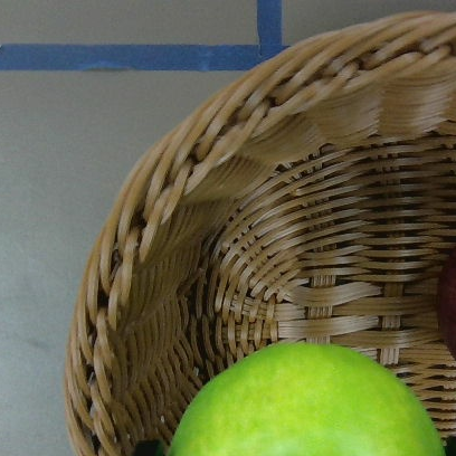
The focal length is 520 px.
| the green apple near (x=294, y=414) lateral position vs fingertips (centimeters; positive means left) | 0.4 |
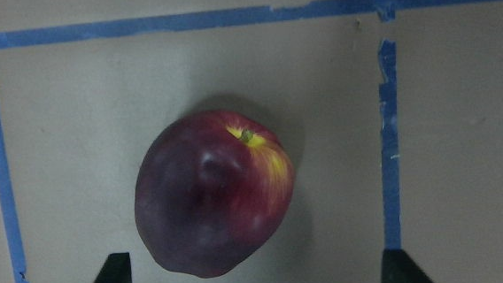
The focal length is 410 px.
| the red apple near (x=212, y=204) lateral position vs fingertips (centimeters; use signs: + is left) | 1.7 |
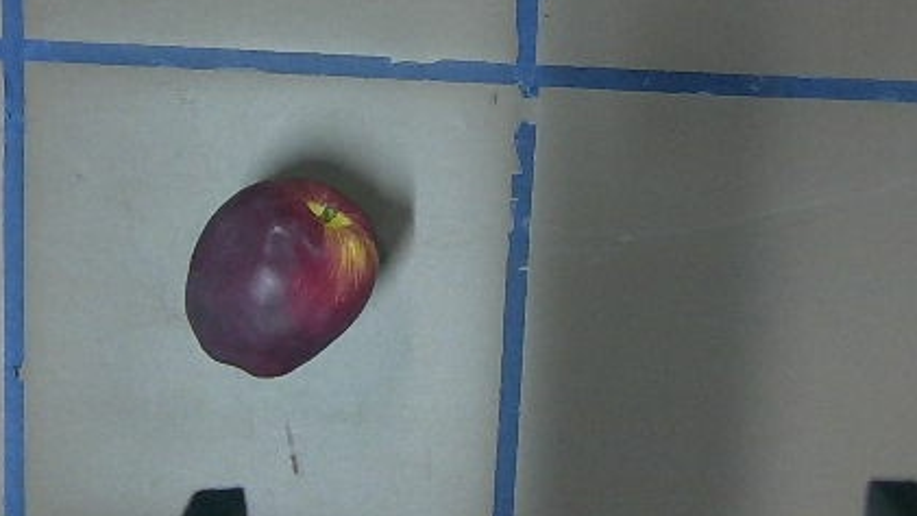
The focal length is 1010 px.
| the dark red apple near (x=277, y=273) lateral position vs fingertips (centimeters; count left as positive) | 9.4 |
